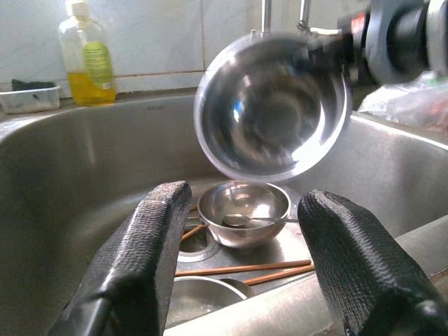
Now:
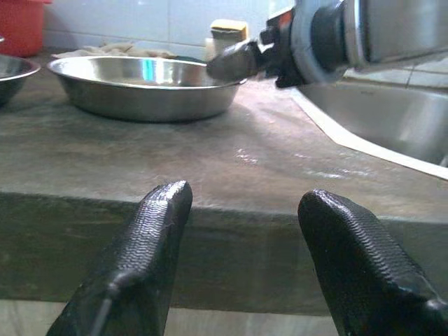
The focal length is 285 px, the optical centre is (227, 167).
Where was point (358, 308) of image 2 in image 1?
on the gripper
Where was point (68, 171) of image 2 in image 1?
out of view
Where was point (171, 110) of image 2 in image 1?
out of view
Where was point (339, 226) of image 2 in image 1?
on the gripper
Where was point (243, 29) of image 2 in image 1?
out of view
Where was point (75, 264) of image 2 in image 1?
out of view
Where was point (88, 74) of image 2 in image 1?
out of view
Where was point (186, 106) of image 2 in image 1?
out of view
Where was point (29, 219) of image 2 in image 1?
out of view
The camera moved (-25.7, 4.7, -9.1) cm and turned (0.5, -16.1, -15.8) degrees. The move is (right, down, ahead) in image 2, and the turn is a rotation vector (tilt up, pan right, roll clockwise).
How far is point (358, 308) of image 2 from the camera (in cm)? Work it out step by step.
Same point in image 1: it moves with the camera, so can't triangulate
Depth: about 6.5 cm
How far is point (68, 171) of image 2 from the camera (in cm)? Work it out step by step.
Same point in image 1: out of view, so can't triangulate
Depth: about 15.1 cm
